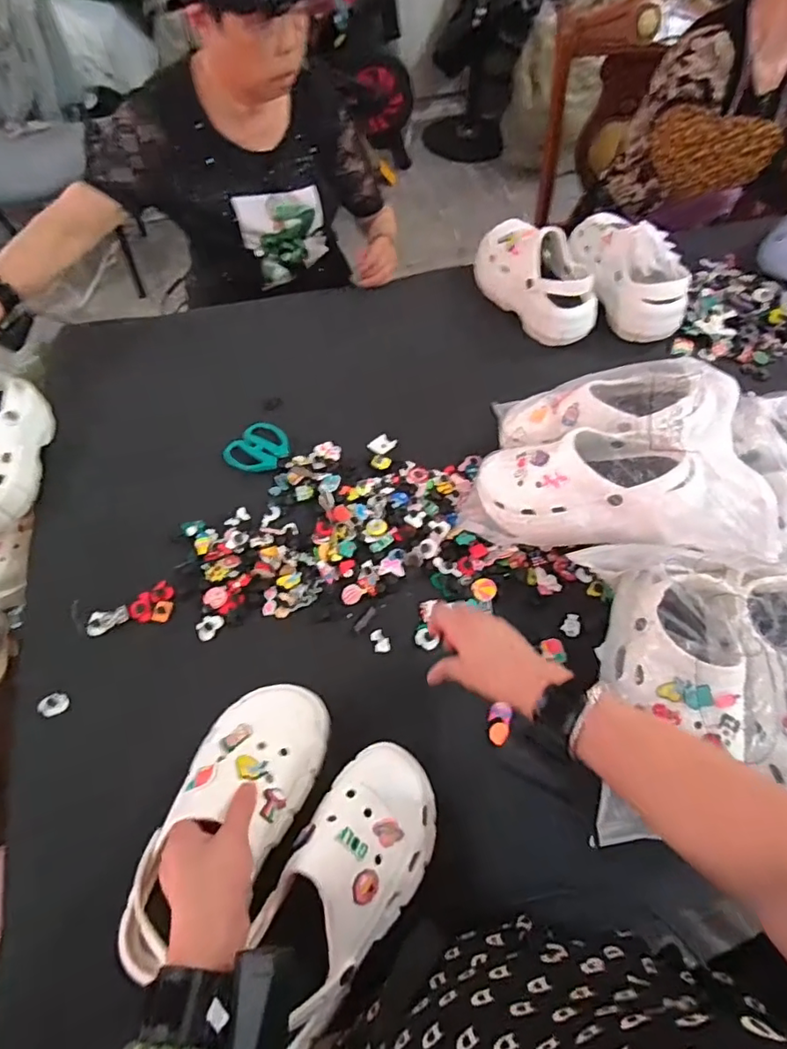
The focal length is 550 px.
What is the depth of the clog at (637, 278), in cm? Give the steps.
Edges: (603, 212), (669, 338)
Physical span ≈ 23.2 cm
Span in pixels = sqrt((669 - 603)^2 + (338 - 212)^2) = 142 px
Depth = focal length * physical span / span in pixels = 550 * 23.2 / 142 = 89.9 cm
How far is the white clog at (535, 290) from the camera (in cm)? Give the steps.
Edges: (546, 226), (546, 346)
Physical span ≈ 20.1 cm
Span in pixels = 346 - 226 = 120 px
Depth = focal length * physical span / span in pixels = 550 * 20.1 / 120 = 92.1 cm
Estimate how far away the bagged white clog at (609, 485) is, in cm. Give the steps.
Edges: (474, 485), (775, 496)
Physical span ≈ 34.7 cm
Span in pixels = sqrt((775 - 474)^2 + (496 - 485)^2) = 301 px
Depth = focal length * physical span / span in pixels = 550 * 34.7 / 301 = 63.4 cm
